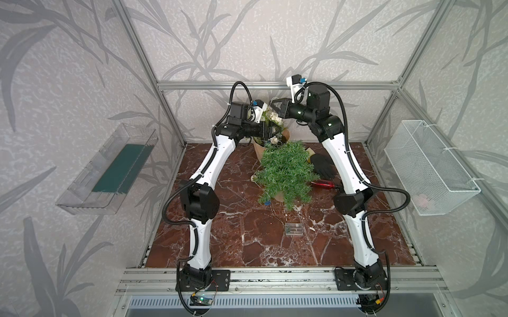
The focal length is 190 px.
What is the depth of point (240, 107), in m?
0.667
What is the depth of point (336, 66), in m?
0.922
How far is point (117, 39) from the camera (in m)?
0.736
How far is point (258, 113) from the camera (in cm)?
77.6
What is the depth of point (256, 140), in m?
1.013
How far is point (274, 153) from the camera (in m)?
0.707
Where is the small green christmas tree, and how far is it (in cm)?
(286, 175), 75.9 cm
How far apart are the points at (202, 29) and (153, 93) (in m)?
0.399
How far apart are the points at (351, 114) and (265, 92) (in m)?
0.512
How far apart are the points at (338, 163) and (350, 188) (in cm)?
8.1
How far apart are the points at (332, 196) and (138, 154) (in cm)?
86.9
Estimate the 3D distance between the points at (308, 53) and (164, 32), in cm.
61.3
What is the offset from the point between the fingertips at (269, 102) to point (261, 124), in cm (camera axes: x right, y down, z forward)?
-3.3, 8.0, 2.2
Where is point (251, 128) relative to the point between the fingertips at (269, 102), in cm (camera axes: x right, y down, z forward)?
-6.8, 9.7, 0.7
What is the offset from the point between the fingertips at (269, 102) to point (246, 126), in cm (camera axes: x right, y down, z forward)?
-8.7, 9.0, 0.1
